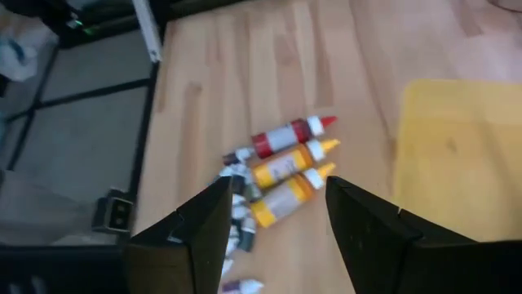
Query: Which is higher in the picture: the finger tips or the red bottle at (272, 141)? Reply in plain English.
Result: The red bottle at (272, 141) is higher in the picture.
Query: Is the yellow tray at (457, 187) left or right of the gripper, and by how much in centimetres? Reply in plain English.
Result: 22.3 cm right, roughly.
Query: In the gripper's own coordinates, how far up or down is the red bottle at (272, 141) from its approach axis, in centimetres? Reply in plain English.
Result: Shift 6.6 cm down.
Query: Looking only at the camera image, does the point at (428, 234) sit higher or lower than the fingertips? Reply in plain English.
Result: In the camera image, the point at (428, 234) appears lower than the fingertips.
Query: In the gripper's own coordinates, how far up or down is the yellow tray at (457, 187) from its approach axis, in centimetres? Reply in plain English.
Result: Move the gripper 9.9 cm down.
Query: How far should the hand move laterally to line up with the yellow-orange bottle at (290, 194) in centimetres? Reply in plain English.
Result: 2.7 cm right.
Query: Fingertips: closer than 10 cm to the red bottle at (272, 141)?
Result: no
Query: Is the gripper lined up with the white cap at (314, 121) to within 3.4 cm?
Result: no
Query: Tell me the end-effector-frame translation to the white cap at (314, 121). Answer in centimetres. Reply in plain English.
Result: Go 6.4 cm right, 4.0 cm down and 25.2 cm forward.
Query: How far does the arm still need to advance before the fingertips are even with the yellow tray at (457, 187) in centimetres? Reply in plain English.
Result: Close to 17.5 cm.
